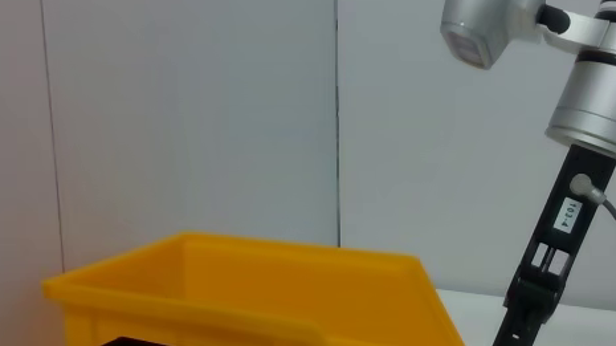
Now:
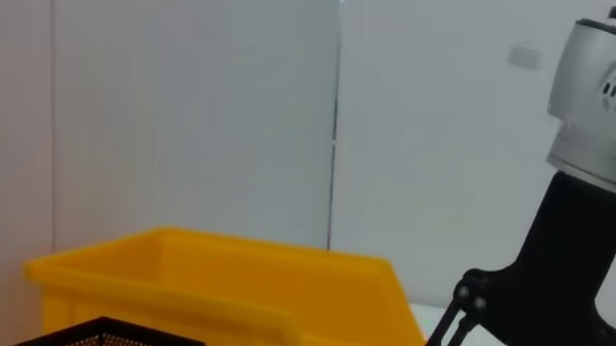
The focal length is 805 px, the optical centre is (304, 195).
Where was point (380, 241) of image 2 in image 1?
[404, 230]
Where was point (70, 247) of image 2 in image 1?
[87, 261]
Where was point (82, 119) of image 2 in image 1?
[90, 130]
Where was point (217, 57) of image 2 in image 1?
[225, 54]
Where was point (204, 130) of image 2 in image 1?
[217, 130]
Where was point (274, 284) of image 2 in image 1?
[299, 287]
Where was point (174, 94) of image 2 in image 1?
[183, 96]
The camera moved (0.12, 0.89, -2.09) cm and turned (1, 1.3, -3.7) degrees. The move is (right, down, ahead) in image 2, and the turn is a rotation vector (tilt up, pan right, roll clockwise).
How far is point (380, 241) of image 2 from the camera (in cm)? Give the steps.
In image 1: (404, 230)
Lens distortion: small
With the camera's turn undone = (404, 230) rotated by (-1, -1.3, 3.7) degrees = (383, 250)
Disparity in y = 250 - 241 = 9 px, too small to triangulate
Depth ~ 89.7 cm
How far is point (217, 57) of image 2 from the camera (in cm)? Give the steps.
In image 1: (225, 54)
Lens distortion: small
With the camera's turn undone = (225, 54) rotated by (-1, -1.3, 3.7) degrees = (216, 63)
Disparity in y = 63 - 57 = 6 px, too small to triangulate
Depth ~ 68.9 cm
